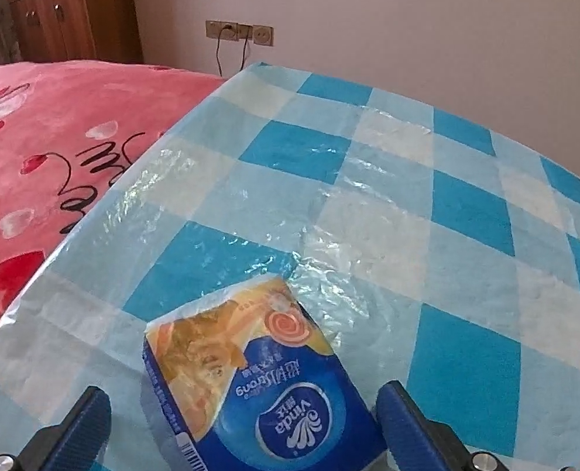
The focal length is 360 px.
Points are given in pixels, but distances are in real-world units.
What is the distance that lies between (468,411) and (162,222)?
158 millimetres

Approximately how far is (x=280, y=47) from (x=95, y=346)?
59.30 inches

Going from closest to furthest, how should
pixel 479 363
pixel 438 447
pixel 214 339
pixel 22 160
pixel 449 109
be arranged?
pixel 438 447 → pixel 214 339 → pixel 479 363 → pixel 22 160 → pixel 449 109

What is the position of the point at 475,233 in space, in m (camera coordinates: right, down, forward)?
(0.106, -0.004, 0.186)

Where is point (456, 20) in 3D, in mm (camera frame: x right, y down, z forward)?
(579, -746, 967)

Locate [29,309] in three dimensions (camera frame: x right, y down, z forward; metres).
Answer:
(-0.110, 0.028, 0.122)

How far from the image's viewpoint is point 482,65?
1021 mm

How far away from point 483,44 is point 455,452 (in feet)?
4.309

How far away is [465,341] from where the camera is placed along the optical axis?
0.452ft

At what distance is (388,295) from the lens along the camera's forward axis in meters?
0.150

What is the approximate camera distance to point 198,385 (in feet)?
0.319

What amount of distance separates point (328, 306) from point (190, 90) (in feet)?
1.586

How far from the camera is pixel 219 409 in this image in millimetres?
93

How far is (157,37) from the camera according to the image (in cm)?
158.9

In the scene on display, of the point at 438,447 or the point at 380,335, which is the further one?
the point at 380,335

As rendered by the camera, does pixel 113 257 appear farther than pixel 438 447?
Yes

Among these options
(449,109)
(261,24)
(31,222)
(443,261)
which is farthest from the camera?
(261,24)

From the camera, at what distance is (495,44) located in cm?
94.5

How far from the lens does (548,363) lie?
133 mm

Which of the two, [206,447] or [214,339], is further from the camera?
[214,339]

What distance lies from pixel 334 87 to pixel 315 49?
1.191 metres

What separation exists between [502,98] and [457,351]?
1.278m

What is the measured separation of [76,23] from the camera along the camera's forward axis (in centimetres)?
133.3
